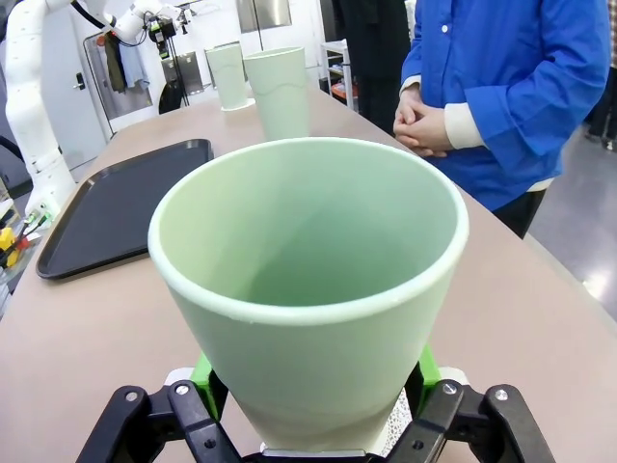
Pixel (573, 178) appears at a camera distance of 2.02m.
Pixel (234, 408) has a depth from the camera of 0.21m.
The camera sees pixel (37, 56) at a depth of 0.60m.
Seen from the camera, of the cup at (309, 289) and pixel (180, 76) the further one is pixel (180, 76).
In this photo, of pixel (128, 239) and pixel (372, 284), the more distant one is pixel (128, 239).
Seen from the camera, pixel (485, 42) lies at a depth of 0.43m.
